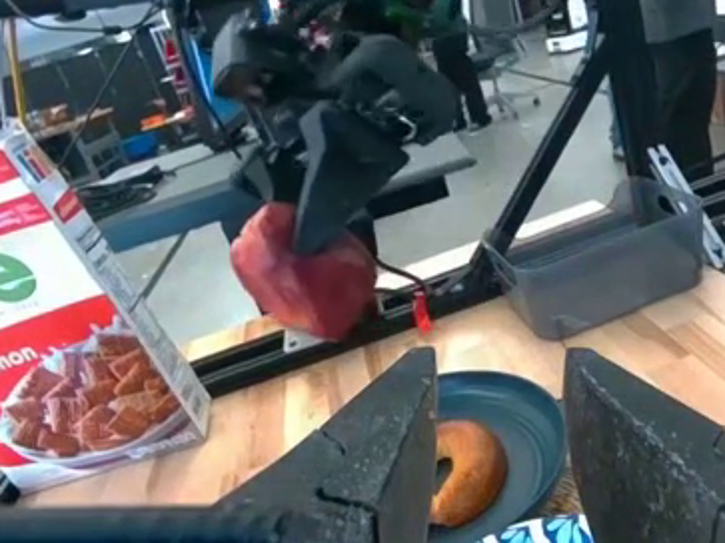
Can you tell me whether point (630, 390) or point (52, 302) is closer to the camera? Point (630, 390).
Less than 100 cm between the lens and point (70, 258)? Yep.
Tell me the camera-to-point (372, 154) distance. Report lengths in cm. 36.0 cm.
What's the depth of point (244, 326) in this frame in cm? 87.3 cm.
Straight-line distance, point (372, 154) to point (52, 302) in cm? 34.7 cm.
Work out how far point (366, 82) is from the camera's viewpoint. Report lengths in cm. 33.2 cm.
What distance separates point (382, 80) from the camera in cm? 33.0 cm.
